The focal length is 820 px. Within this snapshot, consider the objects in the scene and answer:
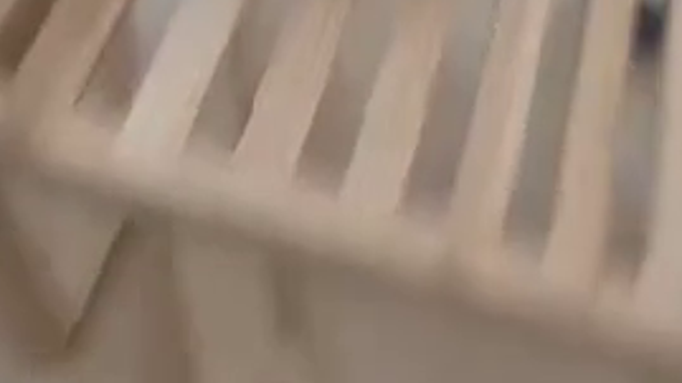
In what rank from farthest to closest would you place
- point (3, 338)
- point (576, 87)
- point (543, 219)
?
point (3, 338) → point (576, 87) → point (543, 219)

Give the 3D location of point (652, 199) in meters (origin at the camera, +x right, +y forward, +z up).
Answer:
(0.085, 0.216, -0.002)

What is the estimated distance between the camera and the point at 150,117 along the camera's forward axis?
0.20m

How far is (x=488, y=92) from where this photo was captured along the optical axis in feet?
0.75

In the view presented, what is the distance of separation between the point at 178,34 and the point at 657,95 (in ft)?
0.45

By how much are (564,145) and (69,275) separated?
0.22 meters

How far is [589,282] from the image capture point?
19.7cm

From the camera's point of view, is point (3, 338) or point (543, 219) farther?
point (3, 338)

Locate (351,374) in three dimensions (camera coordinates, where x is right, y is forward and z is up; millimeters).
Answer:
(5, 353, -80)

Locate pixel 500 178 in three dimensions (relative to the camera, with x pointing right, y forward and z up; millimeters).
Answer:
(42, 212, 3)

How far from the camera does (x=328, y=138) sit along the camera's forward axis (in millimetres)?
217

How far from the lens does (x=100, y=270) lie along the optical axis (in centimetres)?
35.9

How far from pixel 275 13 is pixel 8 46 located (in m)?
0.07

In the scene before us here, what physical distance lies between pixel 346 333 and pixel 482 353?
0.207 feet

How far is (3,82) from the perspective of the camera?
0.679ft

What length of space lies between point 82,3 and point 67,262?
166 millimetres

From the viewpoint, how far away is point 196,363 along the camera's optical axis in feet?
1.14

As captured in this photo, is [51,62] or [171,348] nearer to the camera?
[51,62]

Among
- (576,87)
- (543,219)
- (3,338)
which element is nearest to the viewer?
(543,219)

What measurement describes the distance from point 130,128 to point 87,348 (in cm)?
17.2

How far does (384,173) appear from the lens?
0.676ft

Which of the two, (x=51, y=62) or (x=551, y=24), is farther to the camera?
(x=551, y=24)

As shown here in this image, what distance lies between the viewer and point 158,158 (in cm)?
19.9
